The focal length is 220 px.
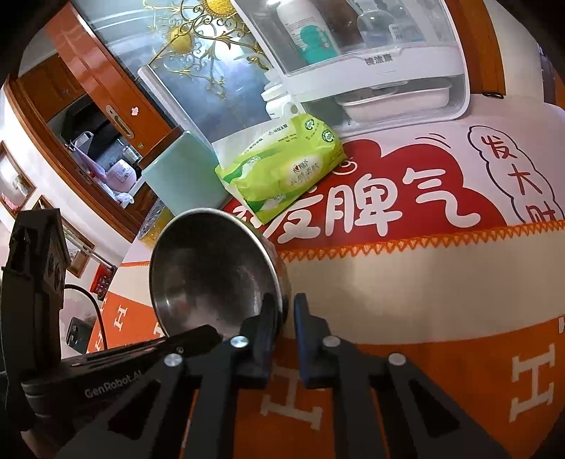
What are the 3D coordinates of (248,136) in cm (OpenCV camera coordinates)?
(-4.0, -12.1, 22.4)

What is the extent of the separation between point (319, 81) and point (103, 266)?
1.500m

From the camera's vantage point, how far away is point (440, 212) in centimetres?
14.4

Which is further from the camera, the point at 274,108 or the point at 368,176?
the point at 274,108

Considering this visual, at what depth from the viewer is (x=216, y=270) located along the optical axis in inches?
6.31

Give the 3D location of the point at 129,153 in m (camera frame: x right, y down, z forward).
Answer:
(-1.080, -0.630, 1.133)

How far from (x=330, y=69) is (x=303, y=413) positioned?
12.54 inches

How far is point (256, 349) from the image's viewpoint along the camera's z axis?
76 millimetres

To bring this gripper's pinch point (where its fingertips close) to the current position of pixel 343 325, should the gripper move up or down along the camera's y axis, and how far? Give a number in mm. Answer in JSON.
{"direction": "down", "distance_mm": 20}

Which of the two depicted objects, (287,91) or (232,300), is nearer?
(232,300)

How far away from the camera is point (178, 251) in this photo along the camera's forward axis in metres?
0.152

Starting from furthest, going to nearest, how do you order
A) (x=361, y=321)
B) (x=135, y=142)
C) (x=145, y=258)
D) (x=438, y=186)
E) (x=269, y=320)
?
(x=135, y=142), (x=145, y=258), (x=438, y=186), (x=361, y=321), (x=269, y=320)

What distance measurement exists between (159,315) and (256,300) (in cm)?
8.1

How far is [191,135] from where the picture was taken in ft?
0.854

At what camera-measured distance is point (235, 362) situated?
0.227 ft

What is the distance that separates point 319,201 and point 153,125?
540mm

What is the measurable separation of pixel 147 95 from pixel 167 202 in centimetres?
37.9

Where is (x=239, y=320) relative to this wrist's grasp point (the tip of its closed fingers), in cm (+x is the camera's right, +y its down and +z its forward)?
(-3.5, 2.2, 2.5)

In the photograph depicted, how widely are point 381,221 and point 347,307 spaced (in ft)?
0.261

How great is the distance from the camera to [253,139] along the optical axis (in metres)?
0.225

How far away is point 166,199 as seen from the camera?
0.287 m

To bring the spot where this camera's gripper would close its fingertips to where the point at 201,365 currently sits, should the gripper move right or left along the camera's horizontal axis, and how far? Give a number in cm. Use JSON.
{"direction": "left", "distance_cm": 3.2}

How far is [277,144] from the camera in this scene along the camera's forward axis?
21.6 cm

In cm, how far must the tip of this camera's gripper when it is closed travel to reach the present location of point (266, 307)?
2.6

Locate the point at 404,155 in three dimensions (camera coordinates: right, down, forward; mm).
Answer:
(136, -98, 200)

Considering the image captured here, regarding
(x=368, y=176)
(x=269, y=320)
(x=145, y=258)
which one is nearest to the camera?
(x=269, y=320)

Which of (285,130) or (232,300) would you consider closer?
(232,300)
